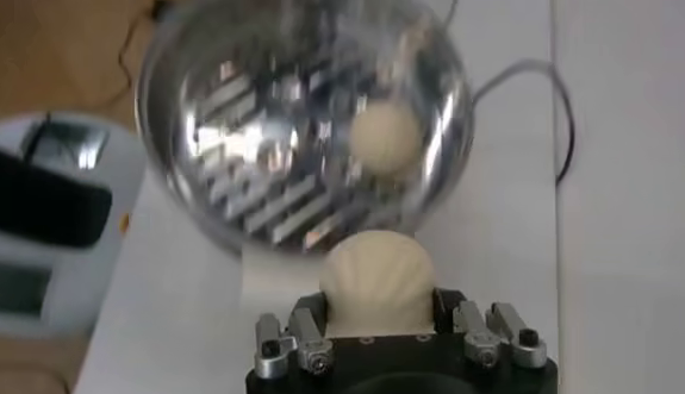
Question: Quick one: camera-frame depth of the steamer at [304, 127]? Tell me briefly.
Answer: The camera is 41.7 centimeters from the steamer at [304, 127].

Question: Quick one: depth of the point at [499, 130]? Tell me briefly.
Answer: The camera is 62.1 centimeters from the point at [499, 130].

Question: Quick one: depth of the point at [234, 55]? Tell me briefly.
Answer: The camera is 43.5 centimeters from the point at [234, 55].

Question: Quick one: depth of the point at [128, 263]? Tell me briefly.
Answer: The camera is 49.9 centimeters from the point at [128, 263].

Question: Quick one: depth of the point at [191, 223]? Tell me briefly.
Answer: The camera is 52.4 centimeters from the point at [191, 223].

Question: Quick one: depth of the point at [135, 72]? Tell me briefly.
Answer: The camera is 149.3 centimeters from the point at [135, 72].

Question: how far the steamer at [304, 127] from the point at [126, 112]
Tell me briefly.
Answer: Roughly 127.2 centimeters in a straight line.

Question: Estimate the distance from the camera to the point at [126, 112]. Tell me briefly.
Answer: The camera is 143.6 centimeters from the point at [126, 112].

